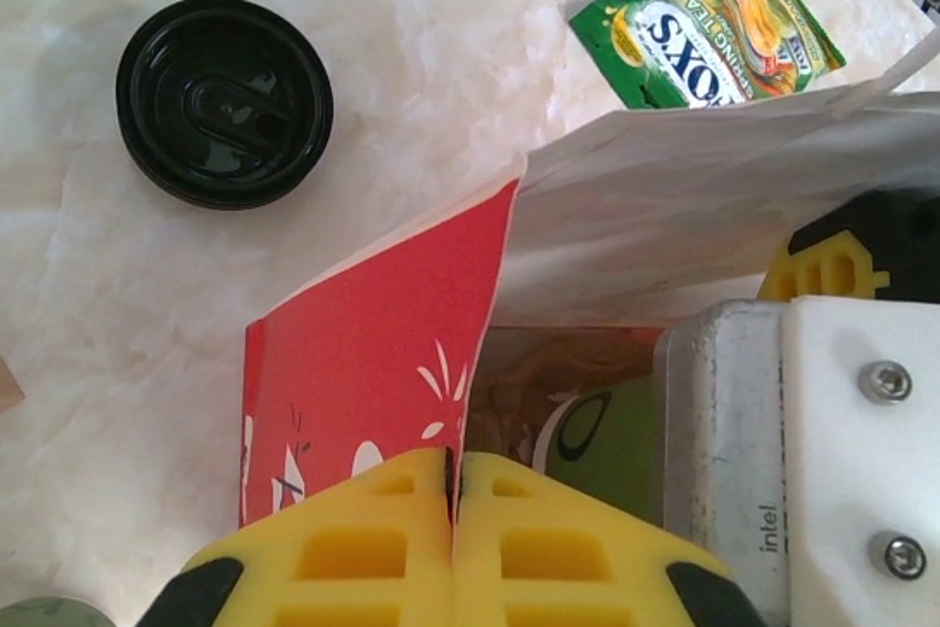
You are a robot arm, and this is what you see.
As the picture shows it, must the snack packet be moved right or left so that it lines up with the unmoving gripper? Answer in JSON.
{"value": "left"}
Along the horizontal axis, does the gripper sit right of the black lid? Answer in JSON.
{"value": true}
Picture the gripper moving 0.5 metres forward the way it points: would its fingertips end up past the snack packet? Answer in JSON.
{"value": true}
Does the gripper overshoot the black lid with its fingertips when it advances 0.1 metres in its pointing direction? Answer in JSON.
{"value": false}
